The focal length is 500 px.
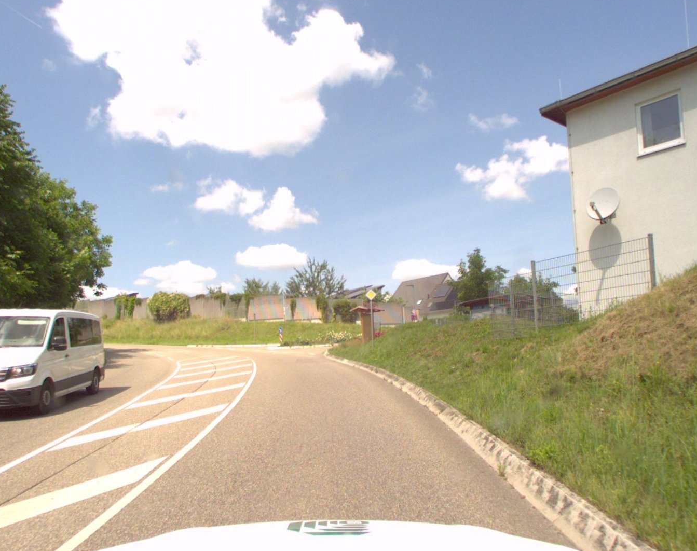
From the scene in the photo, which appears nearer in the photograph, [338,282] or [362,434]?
[362,434]

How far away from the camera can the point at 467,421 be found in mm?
7607

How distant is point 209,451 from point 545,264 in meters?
8.07

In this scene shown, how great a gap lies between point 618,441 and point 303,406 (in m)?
7.16

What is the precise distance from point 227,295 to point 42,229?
127ft

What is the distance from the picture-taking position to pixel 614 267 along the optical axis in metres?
12.5

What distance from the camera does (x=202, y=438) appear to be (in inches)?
291

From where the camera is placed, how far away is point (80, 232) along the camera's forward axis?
4303 cm

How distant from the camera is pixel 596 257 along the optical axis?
12.8 metres

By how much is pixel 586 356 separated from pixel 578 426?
2.64 metres

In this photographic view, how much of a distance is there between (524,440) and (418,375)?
8.21 meters

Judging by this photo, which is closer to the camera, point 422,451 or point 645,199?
point 422,451

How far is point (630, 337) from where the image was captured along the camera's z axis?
287 inches

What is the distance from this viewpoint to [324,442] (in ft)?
22.9

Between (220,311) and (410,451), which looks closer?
(410,451)

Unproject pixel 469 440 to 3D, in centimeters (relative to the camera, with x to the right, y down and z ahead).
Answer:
(165, 225, 681)

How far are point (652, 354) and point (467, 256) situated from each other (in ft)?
129

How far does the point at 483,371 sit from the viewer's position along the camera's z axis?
35.2 ft

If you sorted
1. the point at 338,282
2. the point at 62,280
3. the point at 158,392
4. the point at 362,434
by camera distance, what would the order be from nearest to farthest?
the point at 362,434, the point at 158,392, the point at 62,280, the point at 338,282

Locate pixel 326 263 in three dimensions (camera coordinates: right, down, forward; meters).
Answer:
(-3.10, -1.41, 67.49)

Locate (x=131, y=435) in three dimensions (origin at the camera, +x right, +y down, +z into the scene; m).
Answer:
(-3.51, 2.55, 7.69)

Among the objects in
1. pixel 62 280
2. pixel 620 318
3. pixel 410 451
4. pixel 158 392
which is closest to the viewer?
pixel 410 451

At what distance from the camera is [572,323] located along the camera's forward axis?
10.8 metres
